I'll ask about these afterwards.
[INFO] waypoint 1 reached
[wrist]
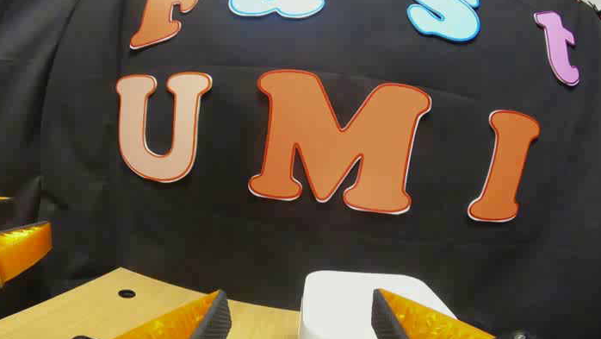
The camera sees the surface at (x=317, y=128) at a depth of 57.3 centimeters.
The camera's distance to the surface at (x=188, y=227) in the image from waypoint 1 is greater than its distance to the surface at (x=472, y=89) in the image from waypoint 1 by 13.4 centimeters.
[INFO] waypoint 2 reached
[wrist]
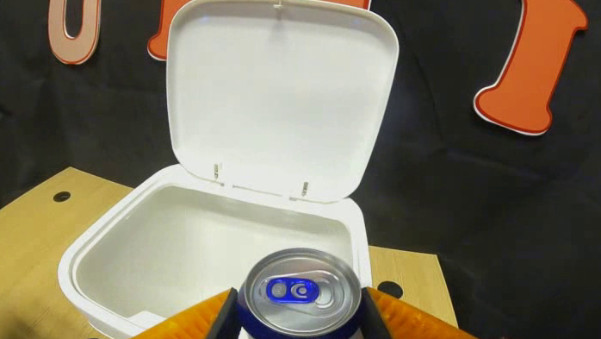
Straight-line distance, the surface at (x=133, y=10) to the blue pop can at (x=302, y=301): 51.0 centimeters.
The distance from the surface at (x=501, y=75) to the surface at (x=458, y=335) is 37.5 centimeters.
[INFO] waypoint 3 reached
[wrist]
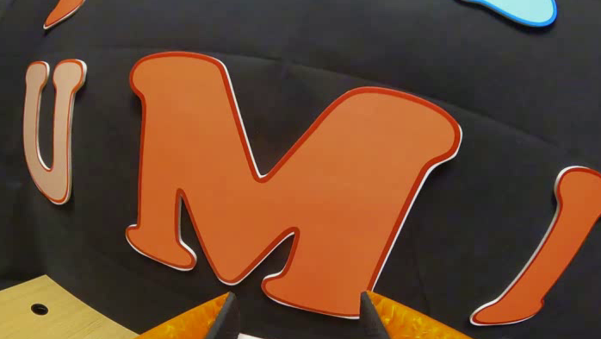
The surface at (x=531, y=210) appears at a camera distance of 22.6 centimeters.
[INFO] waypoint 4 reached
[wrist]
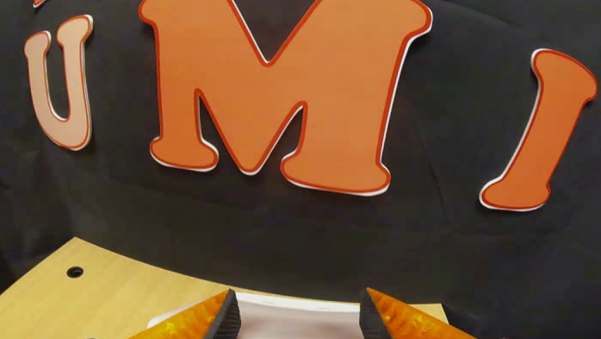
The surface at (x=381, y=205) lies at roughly 38.3 centimeters from the camera.
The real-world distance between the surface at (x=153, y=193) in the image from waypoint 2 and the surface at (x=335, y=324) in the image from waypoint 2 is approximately 21.8 centimeters.
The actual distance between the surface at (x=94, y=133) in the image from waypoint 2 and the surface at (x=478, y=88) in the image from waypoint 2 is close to 78.7 centimeters.
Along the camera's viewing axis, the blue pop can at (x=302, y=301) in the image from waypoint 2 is 10.4 centimeters out.
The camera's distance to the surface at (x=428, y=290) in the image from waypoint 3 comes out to 26.9 centimeters.
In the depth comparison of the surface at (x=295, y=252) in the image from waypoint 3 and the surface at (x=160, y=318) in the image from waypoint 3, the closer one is the surface at (x=295, y=252) in the image from waypoint 3.
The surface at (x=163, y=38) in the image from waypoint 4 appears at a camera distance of 28.5 centimeters.
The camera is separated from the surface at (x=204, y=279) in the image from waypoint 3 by 31.6 centimeters.
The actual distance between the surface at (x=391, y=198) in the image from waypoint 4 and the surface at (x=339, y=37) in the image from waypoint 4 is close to 25.1 centimeters.
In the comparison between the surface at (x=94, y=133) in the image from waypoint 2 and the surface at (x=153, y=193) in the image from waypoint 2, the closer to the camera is the surface at (x=153, y=193) in the image from waypoint 2.
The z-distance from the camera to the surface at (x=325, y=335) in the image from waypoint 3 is 30.7 centimeters.
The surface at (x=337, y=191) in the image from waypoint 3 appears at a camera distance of 25.3 centimeters.
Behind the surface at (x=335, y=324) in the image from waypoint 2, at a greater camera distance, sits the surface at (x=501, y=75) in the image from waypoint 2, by 19.1 centimeters.
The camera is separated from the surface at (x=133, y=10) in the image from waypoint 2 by 32.3 centimeters.
